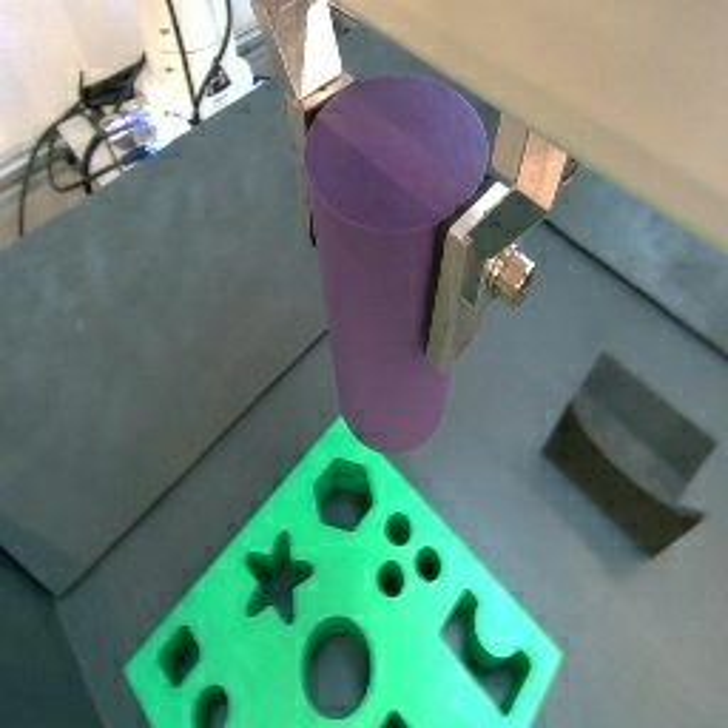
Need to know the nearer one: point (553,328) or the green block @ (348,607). green block @ (348,607)
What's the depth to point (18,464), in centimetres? 37
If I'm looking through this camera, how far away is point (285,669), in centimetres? 33
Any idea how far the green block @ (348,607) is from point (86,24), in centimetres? 77
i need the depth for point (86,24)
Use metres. 0.70
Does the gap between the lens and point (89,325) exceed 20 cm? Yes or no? yes
